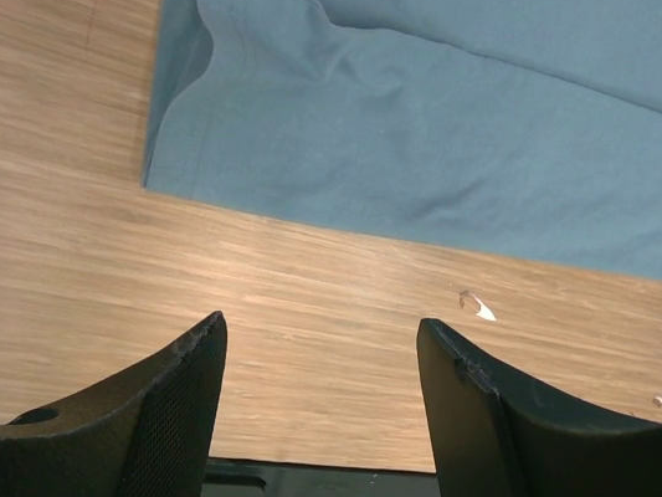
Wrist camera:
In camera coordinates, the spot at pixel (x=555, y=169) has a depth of 33.0 centimetres.
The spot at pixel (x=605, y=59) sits 31.6 centimetres from the camera.
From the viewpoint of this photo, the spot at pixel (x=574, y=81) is 31.6 centimetres away.
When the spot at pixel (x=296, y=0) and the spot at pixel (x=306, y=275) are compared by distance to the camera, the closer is the spot at pixel (x=296, y=0).
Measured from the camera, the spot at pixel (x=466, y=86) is 29.6 centimetres away.
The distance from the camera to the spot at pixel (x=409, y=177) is 30.4 centimetres.
